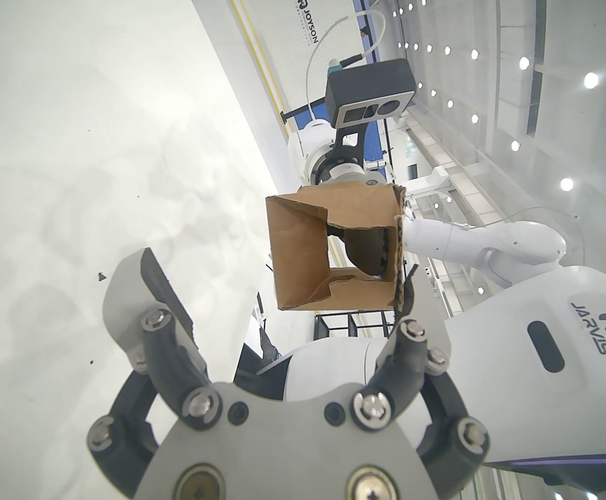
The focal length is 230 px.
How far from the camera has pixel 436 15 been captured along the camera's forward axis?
459.7 centimetres

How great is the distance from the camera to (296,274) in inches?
6.01

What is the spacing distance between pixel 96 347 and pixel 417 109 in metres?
8.131

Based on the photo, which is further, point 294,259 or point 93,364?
point 93,364

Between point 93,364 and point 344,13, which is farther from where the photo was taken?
point 344,13

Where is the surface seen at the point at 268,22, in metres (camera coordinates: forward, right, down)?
(2.165, -0.211, -2.358)

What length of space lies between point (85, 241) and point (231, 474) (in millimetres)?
252

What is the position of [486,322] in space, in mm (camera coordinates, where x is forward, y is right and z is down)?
(338, 309, 106)

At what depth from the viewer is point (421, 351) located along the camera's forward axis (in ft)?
0.235

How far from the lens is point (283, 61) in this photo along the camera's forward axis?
93.33 inches

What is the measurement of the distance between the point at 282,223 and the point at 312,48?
9.766ft

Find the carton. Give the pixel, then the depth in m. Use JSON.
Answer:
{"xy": [294, 256], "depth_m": 0.151}

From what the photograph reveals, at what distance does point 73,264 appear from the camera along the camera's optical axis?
0.196 metres

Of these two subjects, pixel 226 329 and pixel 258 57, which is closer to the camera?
pixel 226 329

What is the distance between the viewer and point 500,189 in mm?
4506

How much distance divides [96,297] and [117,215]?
0.090 meters

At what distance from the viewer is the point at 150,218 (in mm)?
281

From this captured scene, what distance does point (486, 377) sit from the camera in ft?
0.973
